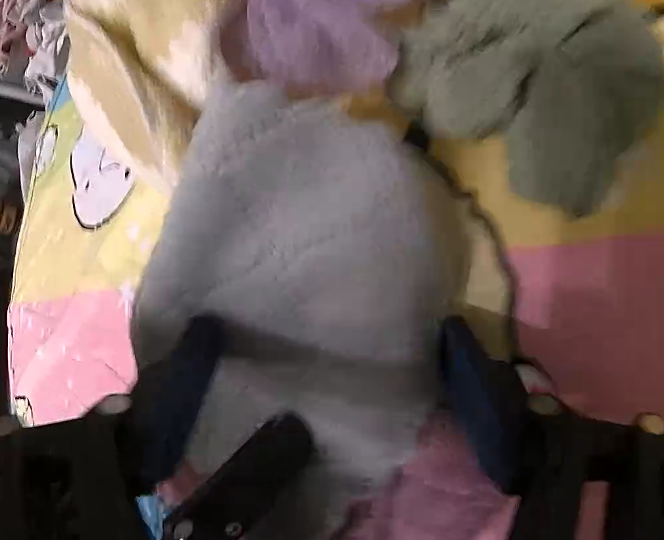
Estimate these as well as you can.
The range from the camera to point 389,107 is 136 mm.
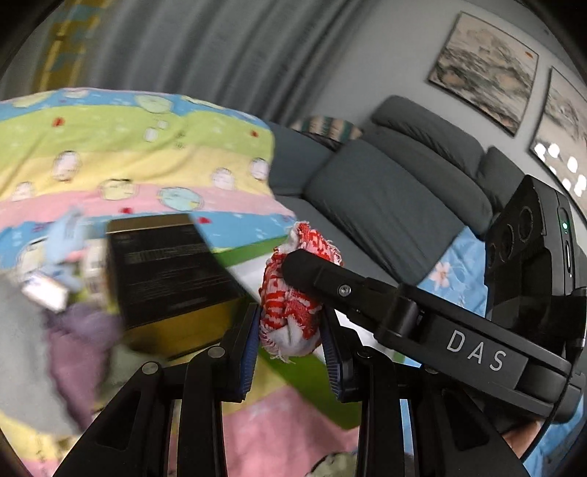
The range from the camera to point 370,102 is 1059 mm.
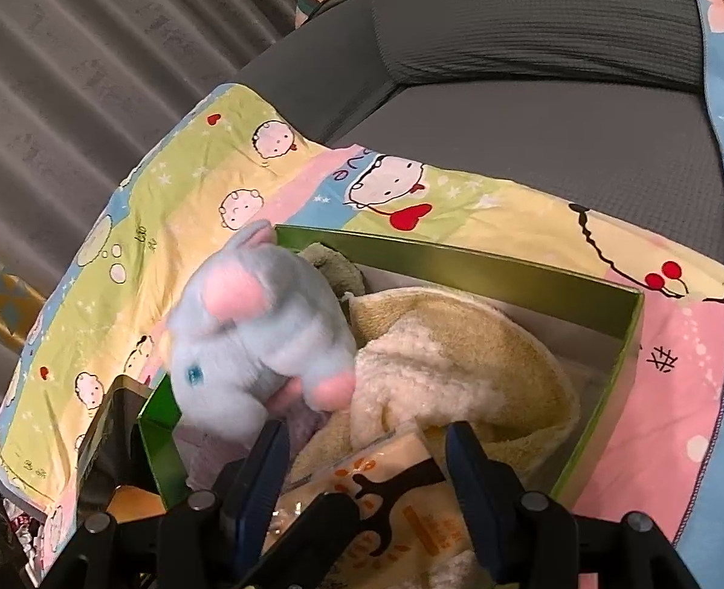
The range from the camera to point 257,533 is 72 mm.
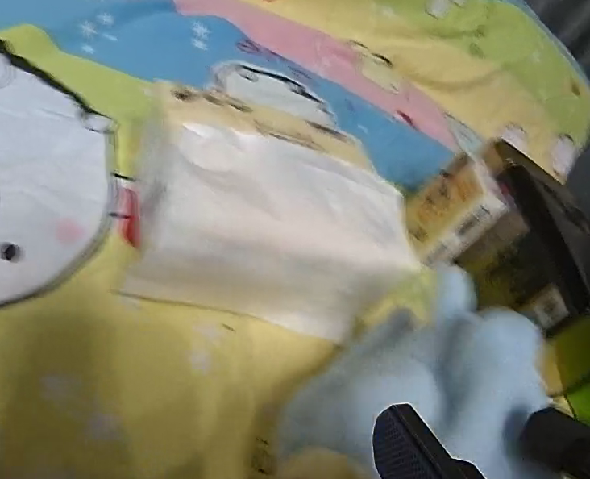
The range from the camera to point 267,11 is 482 mm.
